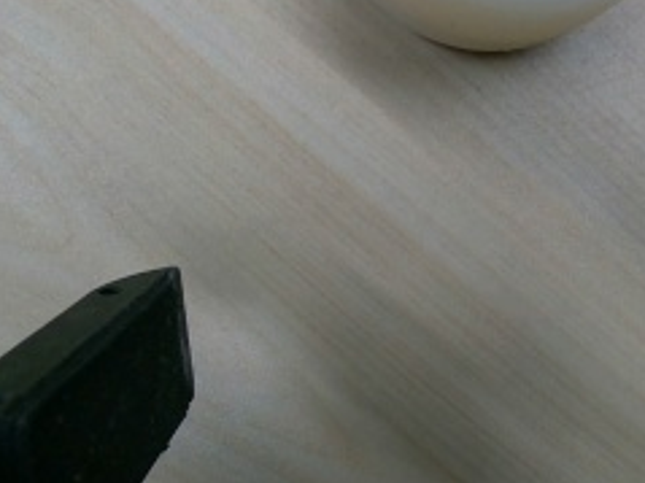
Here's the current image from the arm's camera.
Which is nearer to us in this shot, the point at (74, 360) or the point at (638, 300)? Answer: point at (74, 360)
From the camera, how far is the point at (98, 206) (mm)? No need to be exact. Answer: 130
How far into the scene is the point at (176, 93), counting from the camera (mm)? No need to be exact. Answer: 127
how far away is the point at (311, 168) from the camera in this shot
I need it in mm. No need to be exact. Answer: 127
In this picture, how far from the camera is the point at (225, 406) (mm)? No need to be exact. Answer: 133
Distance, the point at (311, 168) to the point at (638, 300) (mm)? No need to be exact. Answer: 80
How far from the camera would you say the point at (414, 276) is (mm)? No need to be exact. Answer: 128
